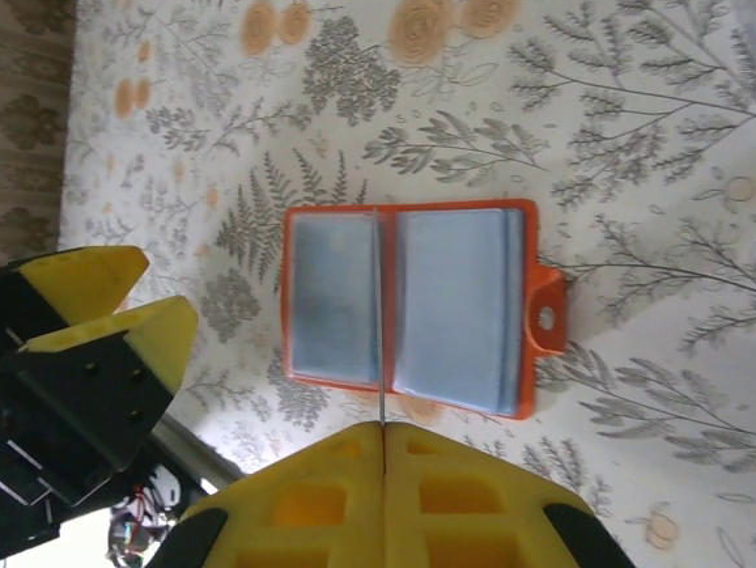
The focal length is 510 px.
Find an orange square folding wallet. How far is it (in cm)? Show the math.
Pixel: (436, 292)
Edge pixels: (423, 204), (423, 397)
Apparent size = 397 - 204 = 193 px
Actual size ≈ 9.9 cm
Distance = focal length * actual size / apparent size = 510 * 9.9 / 193 = 26.2 cm
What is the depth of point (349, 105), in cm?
30.7
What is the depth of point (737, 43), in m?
0.183
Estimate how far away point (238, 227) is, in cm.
37.9
